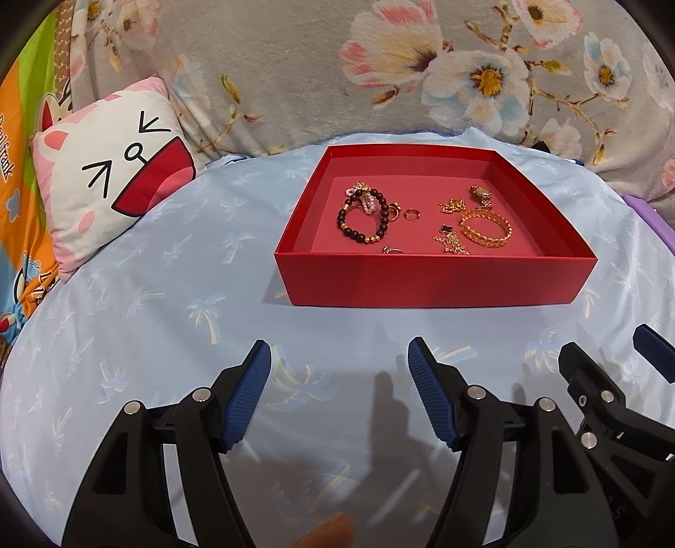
Is it the pale blue sheet seen at (127, 270) or the red box seen at (435, 283) that's closer to the camera?
1: the red box
2: the pale blue sheet

1

How far apart are the pale blue sheet seen at (127, 270) and point (309, 426) in real space, point to point?
1: 30cm
2: 48cm

1

How far apart, point to point, are the red box seen at (435, 283) and the grey floral blanket seen at (380, 63)?
1: 40cm
2: 20cm

1

closer to camera: the grey floral blanket seen at (380, 63) or point (395, 325)?
1: point (395, 325)
2: the grey floral blanket seen at (380, 63)

1

What is the distance between the camera and point (129, 277)?
1: 52cm
2: 11cm
3: 24cm
4: 114cm

3

How far does point (309, 426) lie from the point of view of this shot?
1: 12cm
2: 8cm
3: 18cm

1

